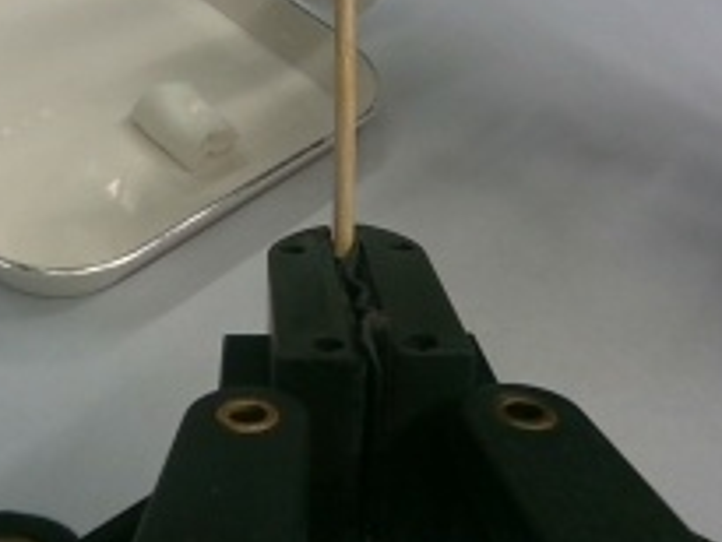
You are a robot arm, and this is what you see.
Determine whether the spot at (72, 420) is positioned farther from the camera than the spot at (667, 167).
No.
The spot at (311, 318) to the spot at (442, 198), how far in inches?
6.9
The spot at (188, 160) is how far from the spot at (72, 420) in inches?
3.5
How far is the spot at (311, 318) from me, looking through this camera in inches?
3.4
